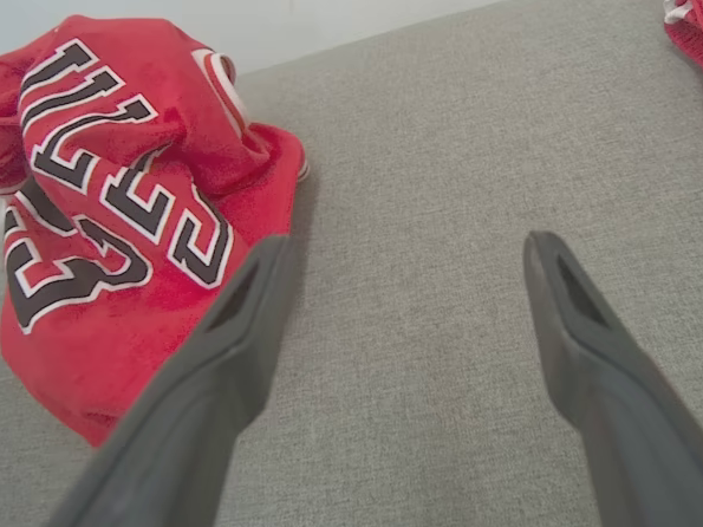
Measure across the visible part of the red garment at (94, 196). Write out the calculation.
True span ≈ 14.3 cm
Edges: (5, 299), (218, 55)
Apparent span = √((218 - 5)² + (299 - 55)²) = 324 px
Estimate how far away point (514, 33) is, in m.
0.404
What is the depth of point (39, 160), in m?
0.221
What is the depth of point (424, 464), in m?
0.206
